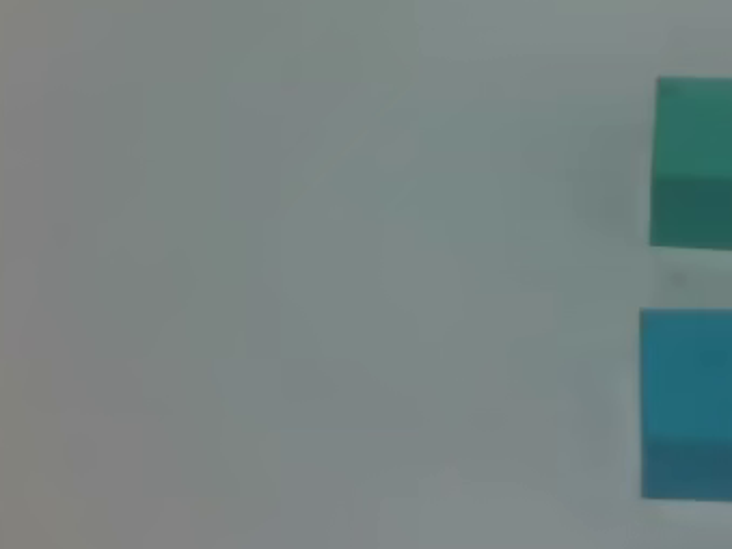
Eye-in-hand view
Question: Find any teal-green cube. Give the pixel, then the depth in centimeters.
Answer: <722, 161>, 39.7 centimeters

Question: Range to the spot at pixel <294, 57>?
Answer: 49.7 centimeters

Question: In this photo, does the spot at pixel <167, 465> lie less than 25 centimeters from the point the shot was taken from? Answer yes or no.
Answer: no

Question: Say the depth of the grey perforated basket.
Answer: not in frame

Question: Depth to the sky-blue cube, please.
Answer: 35.1 centimeters

